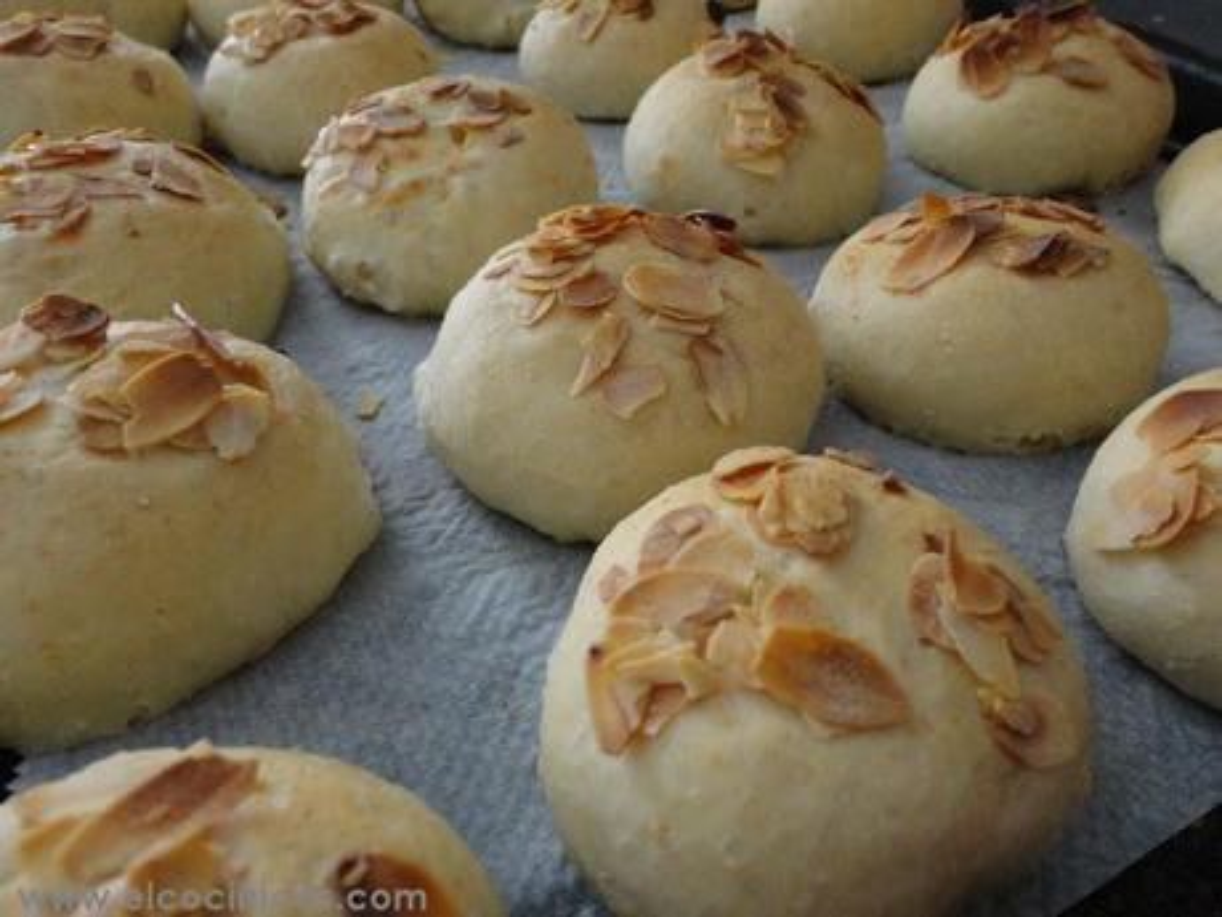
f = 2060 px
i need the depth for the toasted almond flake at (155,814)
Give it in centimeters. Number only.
21.7
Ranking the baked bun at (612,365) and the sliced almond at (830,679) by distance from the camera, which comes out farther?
baked bun
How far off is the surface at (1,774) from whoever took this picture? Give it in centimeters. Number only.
26.9
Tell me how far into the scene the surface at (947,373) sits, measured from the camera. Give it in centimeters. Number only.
31.8
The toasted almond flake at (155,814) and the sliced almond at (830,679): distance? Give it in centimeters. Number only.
7.8
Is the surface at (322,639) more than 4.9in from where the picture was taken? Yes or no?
Yes
